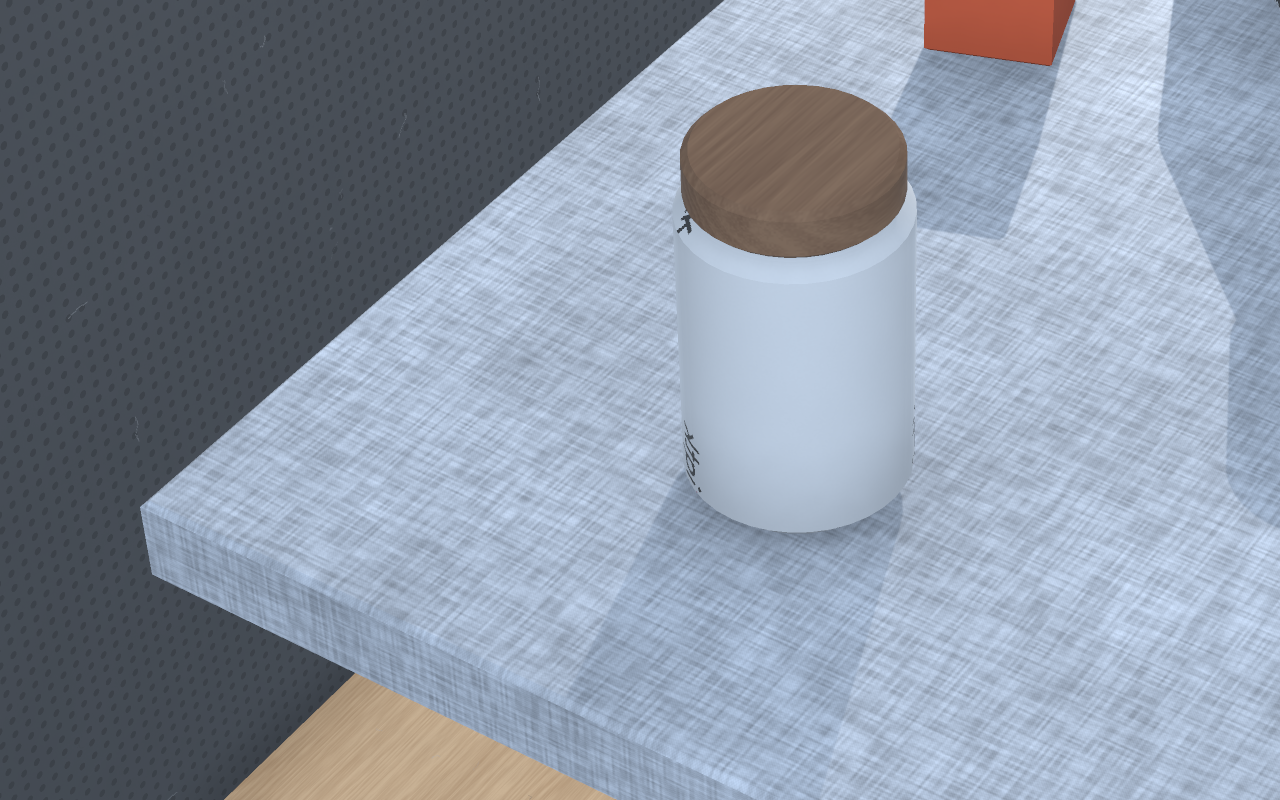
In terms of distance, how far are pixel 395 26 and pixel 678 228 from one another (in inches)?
30.07

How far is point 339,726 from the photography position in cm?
182.5

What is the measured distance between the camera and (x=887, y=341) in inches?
36.95

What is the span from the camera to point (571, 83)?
5.995 feet

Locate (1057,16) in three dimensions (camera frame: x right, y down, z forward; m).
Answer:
(0.133, -0.122, 1.134)

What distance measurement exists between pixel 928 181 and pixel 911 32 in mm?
80

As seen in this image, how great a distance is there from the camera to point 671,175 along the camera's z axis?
110.4 cm

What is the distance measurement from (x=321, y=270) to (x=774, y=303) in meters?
0.799

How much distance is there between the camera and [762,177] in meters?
0.915

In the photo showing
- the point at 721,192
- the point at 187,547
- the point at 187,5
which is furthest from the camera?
the point at 187,5

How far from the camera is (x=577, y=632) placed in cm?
95.2

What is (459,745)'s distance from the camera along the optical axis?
1811 millimetres

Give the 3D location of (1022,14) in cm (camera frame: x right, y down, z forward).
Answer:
(12.1, -12.2, 112.9)

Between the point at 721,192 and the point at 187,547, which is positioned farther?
the point at 187,547

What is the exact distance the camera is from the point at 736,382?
37.03 inches

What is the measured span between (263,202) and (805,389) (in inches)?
28.98

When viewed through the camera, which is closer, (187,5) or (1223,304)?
(1223,304)

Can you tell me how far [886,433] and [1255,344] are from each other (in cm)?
13.5

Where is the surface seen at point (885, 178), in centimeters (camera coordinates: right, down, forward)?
(6.3, -5.7, 91.2)

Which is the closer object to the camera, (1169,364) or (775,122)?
(775,122)

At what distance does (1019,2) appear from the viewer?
1.126 meters

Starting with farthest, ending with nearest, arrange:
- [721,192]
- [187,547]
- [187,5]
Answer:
[187,5]
[187,547]
[721,192]

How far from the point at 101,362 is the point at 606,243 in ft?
1.786
